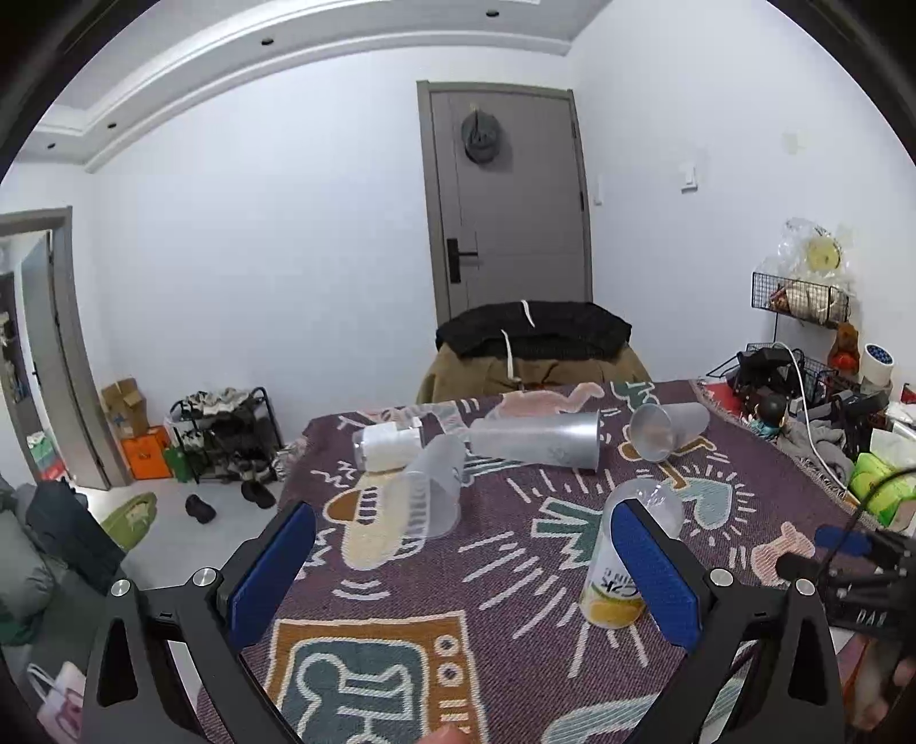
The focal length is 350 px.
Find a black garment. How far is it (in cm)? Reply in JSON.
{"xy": [571, 332], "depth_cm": 82.8}
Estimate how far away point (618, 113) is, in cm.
112.3
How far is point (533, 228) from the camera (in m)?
1.705
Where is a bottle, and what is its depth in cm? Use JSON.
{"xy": [612, 600], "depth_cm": 22.3}
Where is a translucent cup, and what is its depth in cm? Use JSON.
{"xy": [564, 440], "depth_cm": 44.7}
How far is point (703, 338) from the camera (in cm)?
105.3
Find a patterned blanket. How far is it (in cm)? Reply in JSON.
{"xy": [399, 634], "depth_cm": 25.8}
